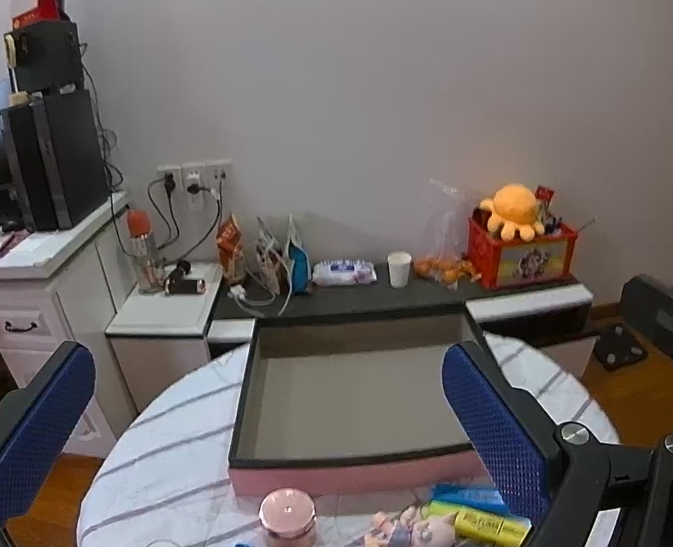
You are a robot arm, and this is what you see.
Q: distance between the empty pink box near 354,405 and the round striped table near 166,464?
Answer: approx. 8.5 inches
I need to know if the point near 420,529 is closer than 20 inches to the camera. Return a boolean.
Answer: true
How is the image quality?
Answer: Slightly soft, with dim indoor light.
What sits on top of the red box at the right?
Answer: It is an orange octopus plush toy.
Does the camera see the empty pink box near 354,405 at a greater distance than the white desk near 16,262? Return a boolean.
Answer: false
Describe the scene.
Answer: A round white table with grey streaks holds a large open box, with a pink jar, small toys and colourful packages in front of it. Behind it, a low cabinet against a plain wall holds snack bags, a paper cup, a bag of orange fruit and a red box with an orange plush on top. Dark gripper parts with blue pads show at both sides.
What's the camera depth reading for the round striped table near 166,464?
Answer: approx. 15.2 inches
